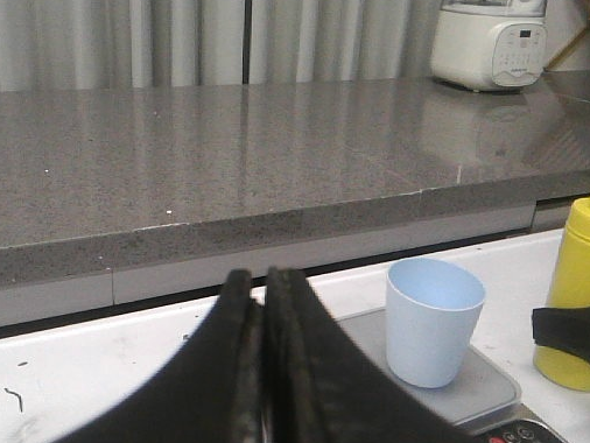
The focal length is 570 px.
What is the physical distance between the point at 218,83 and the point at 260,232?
2.241 feet

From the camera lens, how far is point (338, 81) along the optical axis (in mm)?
1348

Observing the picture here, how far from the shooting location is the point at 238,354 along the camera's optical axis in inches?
3.32

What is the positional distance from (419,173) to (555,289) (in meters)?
0.28

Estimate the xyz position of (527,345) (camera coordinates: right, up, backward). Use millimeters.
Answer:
(232, -123, -599)

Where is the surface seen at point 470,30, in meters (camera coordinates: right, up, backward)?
(0.379, 0.412, -1.235)

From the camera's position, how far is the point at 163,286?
61.4 centimetres

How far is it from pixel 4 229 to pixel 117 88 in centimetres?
65.5

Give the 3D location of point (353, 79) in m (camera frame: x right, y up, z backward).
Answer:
(0.141, 0.338, -1.352)

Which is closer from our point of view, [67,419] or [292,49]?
[67,419]

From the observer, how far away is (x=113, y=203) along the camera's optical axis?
617 millimetres

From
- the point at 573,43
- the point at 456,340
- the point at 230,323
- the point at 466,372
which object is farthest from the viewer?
the point at 573,43

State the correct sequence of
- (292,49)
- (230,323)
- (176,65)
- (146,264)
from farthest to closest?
1. (292,49)
2. (176,65)
3. (146,264)
4. (230,323)

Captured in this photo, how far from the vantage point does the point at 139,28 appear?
1.09 meters

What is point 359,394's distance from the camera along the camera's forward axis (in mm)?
74

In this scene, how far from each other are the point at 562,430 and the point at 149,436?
51.5 cm

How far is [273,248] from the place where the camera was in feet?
2.15

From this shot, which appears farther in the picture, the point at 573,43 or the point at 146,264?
the point at 573,43

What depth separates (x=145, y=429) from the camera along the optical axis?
6.3 centimetres

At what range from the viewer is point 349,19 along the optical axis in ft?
4.24

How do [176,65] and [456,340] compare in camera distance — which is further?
[176,65]

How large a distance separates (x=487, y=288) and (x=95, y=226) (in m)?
0.45

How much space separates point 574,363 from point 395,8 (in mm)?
1015
